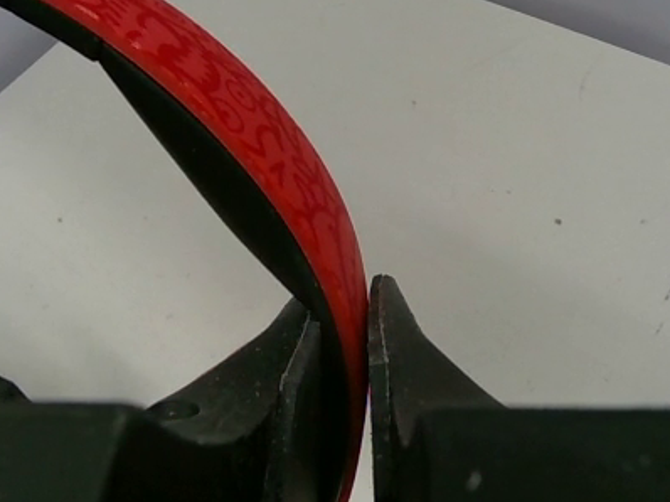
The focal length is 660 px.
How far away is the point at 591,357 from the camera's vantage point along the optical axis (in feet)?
1.728

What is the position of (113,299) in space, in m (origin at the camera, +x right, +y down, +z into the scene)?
(-0.220, 0.047, 0.678)

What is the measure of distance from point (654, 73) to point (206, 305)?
50.6cm

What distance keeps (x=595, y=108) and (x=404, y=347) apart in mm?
618

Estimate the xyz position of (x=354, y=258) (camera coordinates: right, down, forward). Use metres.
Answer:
(0.004, 0.001, 0.115)

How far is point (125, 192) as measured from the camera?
745 millimetres

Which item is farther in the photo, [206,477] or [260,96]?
[260,96]

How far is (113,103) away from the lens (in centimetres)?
82.3

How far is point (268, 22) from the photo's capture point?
0.826m

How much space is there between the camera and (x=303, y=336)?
10.4 cm

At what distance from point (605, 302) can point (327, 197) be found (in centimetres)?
49.5

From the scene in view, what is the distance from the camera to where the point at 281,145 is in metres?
0.105

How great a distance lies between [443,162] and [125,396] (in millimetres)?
374

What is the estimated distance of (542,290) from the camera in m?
0.565

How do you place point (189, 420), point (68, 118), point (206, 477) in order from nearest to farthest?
point (206, 477)
point (189, 420)
point (68, 118)

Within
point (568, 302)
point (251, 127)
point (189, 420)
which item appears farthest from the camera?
point (568, 302)

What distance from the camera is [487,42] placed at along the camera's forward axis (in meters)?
0.718

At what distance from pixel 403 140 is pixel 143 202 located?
0.949 ft

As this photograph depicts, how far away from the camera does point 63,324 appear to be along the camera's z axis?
2.228 ft

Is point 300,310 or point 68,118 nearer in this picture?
point 300,310

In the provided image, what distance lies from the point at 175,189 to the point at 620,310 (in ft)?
1.535

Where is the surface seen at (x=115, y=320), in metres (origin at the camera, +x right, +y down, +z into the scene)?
(-0.214, 0.068, 0.665)

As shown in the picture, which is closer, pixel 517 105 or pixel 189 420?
pixel 189 420
